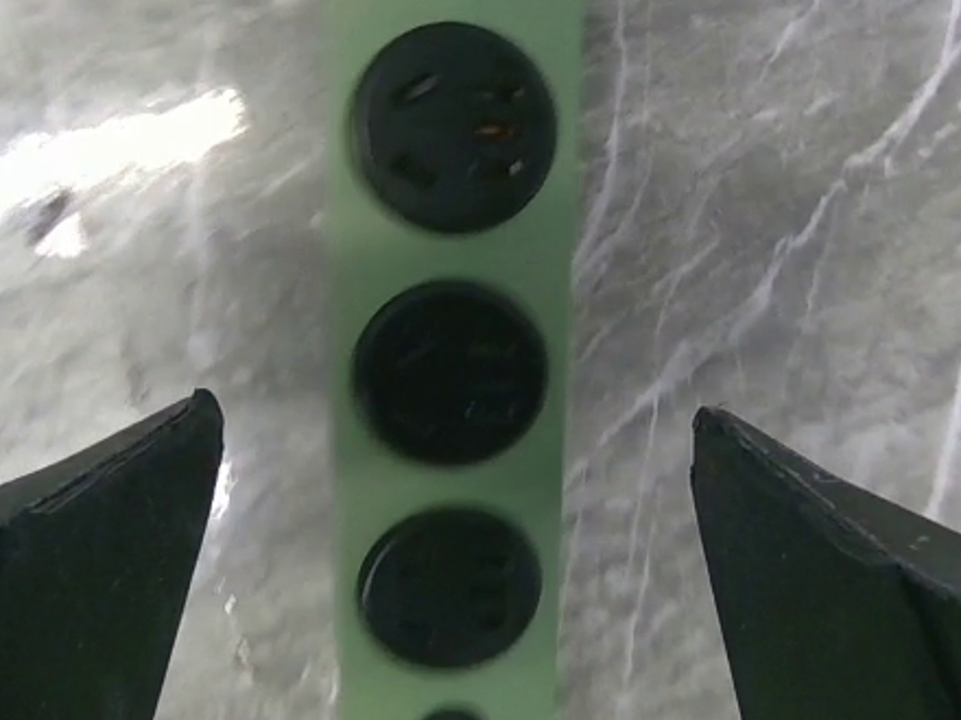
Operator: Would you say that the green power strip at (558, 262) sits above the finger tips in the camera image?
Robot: yes
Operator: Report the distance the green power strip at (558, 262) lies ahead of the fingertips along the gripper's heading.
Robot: approximately 2.9 cm
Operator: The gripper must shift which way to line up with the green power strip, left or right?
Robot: right
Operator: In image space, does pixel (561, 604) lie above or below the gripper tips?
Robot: below
